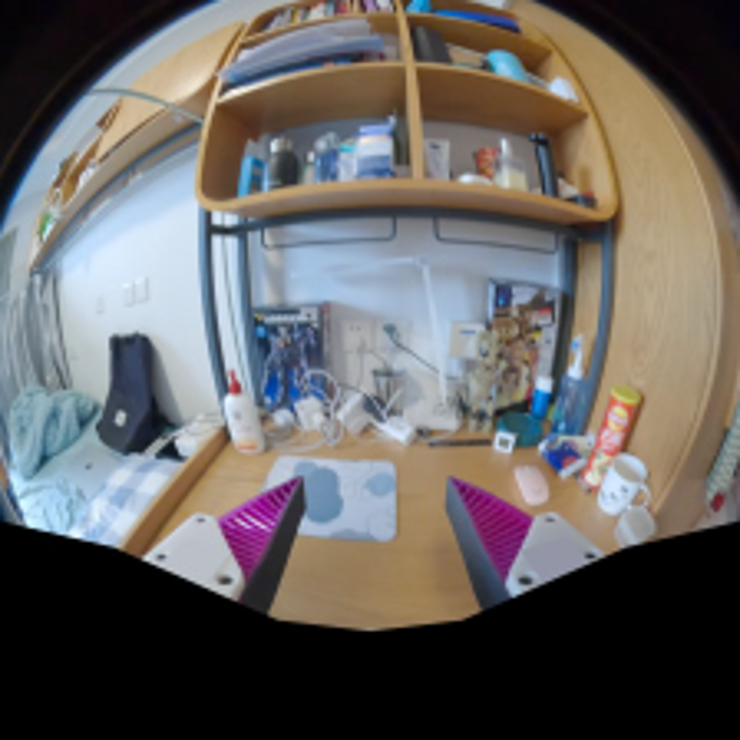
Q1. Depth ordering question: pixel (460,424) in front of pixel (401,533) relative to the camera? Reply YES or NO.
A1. NO

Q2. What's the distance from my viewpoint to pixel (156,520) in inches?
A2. 14.8 in

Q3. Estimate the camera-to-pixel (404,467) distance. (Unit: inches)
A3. 23.1 in

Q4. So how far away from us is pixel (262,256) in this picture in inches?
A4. 28.9 in

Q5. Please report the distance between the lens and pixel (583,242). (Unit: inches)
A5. 21.5 in

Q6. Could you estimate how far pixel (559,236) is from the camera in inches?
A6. 24.0 in

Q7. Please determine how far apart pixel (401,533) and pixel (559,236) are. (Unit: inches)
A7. 32.3 in

